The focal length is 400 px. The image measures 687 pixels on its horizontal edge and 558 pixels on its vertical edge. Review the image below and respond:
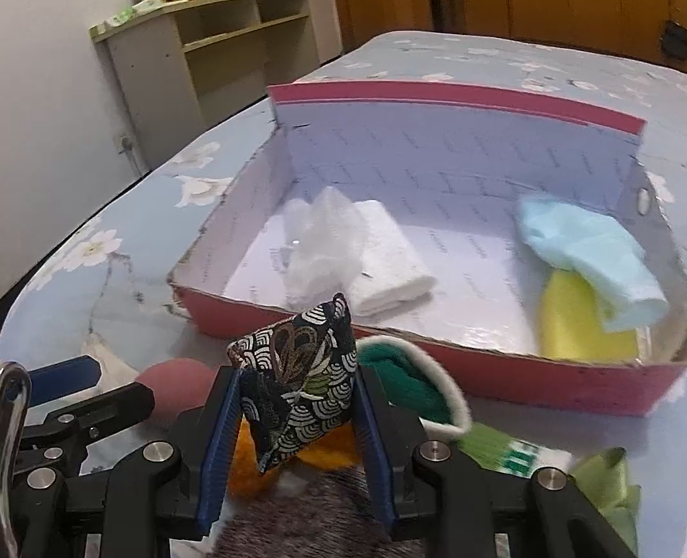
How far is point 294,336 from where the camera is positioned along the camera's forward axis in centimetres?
11.3

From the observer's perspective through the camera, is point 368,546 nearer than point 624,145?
Yes

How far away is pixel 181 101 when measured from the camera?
122.4 centimetres

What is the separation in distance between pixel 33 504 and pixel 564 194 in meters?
0.328

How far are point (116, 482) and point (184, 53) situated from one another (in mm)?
1391

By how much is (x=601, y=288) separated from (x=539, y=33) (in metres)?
2.808

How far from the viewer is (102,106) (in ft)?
3.962

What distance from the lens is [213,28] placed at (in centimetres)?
146.5

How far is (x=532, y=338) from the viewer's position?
0.203 meters

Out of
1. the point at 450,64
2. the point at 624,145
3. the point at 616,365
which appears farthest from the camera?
the point at 450,64

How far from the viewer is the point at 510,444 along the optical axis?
0.136 metres

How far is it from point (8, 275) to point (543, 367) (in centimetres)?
149.1

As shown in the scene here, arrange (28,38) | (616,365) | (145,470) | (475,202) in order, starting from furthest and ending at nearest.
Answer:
(28,38)
(475,202)
(616,365)
(145,470)

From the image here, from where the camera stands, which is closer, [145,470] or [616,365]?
[145,470]

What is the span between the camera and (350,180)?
32.1cm

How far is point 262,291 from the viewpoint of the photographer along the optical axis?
255 mm

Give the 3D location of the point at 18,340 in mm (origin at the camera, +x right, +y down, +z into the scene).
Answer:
(-263, 52, 241)

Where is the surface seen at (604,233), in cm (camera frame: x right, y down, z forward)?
(14.2, -2.4, 18.1)

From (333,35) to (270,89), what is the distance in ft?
10.963

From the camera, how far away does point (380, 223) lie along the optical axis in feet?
0.833

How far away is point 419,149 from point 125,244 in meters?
0.253

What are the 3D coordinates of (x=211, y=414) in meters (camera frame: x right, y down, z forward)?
(-0.031, 0.033, 0.089)

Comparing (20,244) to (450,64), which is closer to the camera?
(450,64)
